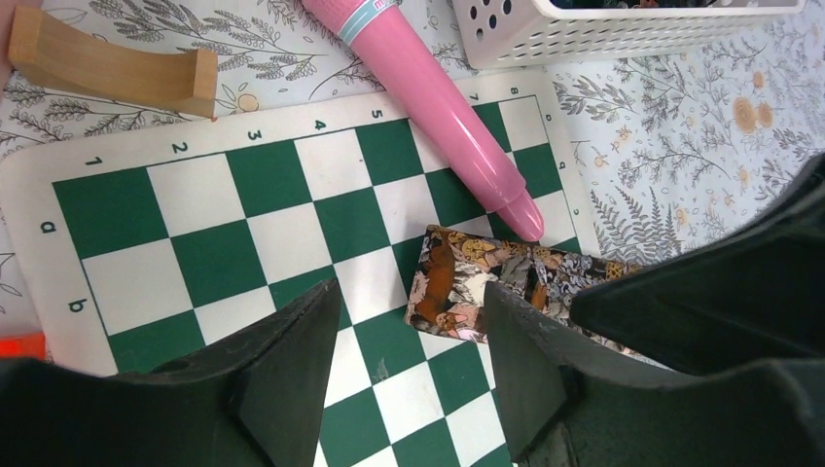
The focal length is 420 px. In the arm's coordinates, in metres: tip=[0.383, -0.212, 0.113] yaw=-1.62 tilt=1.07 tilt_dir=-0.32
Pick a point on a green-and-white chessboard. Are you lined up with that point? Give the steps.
Green-and-white chessboard: at (181, 223)
Where the gripper would land if it went straight down: (335, 291)
Offset right in the picture ≈ -0.080 m
Offset up in the picture ≈ 0.033 m
Picture right, in the arm's axes = (cos(yaw), sin(yaw)) = (cos(-1.62), sin(-1.62)) = (-0.049, -0.999)
Picture up, in the arm's axes = (-sin(yaw), cos(yaw)) = (0.999, -0.049)
Move = offset right · picture right + offset up · picture up = -0.080 · (-0.049, -0.999) + 0.033 · (0.999, -0.049) = (0.037, 0.078) m
Target = tip + move = (0.383, -0.212) + (0.037, 0.078) = (0.420, -0.134) m
Distance to move = √(0.037² + 0.078²) = 0.086 m
Lined up (within 0.02 m)? 0.086 ≥ 0.02, so no
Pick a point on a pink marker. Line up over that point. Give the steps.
Pink marker: at (371, 24)
Where the gripper would land if it went straight down: (335, 291)
Offset right in the picture ≈ 0.005 m
Offset up in the picture ≈ 0.142 m
Picture right, in the arm's axes = (cos(yaw), sin(yaw)) = (cos(-1.62), sin(-1.62)) = (-0.049, -0.999)
Picture up, in the arm's axes = (-sin(yaw), cos(yaw)) = (0.999, -0.049)
Move = offset right · picture right + offset up · picture up = 0.005 · (-0.049, -0.999) + 0.142 · (0.999, -0.049) = (0.142, -0.012) m
Target = tip + move = (0.383, -0.212) + (0.142, -0.012) = (0.525, -0.224) m
Distance to move = √(0.142² + (-0.012)²) = 0.143 m
Lined up to begin with (within 0.02 m)? 0.143 ≥ 0.02, so no
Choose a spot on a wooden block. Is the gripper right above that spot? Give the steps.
Wooden block: at (70, 62)
Where the gripper would land if it went straight down: (335, 291)
Offset right in the picture ≈ -0.126 m
Offset up in the picture ≈ 0.100 m
Picture right, in the arm's axes = (cos(yaw), sin(yaw)) = (cos(-1.62), sin(-1.62)) = (-0.049, -0.999)
Picture up, in the arm's axes = (-sin(yaw), cos(yaw)) = (0.999, -0.049)
Move = offset right · picture right + offset up · picture up = -0.126 · (-0.049, -0.999) + 0.100 · (0.999, -0.049) = (0.106, 0.121) m
Target = tip + move = (0.383, -0.212) + (0.106, 0.121) = (0.489, -0.091) m
Distance to move = √(0.106² + 0.121²) = 0.161 m
Lined up (within 0.02 m)? 0.161 ≥ 0.02, so no
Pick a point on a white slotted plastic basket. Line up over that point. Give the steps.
White slotted plastic basket: at (520, 33)
Where the gripper would land if it went straight down: (335, 291)
Offset right in the picture ≈ 0.088 m
Offset up in the picture ≈ 0.147 m
Picture right, in the arm's axes = (cos(yaw), sin(yaw)) = (cos(-1.62), sin(-1.62)) = (-0.049, -0.999)
Picture up, in the arm's axes = (-sin(yaw), cos(yaw)) = (0.999, -0.049)
Move = offset right · picture right + offset up · picture up = 0.088 · (-0.049, -0.999) + 0.147 · (0.999, -0.049) = (0.143, -0.095) m
Target = tip + move = (0.383, -0.212) + (0.143, -0.095) = (0.526, -0.307) m
Distance to move = √(0.143² + (-0.095)²) = 0.172 m
Lined up to begin with (within 0.02 m)? 0.172 ≥ 0.02, so no
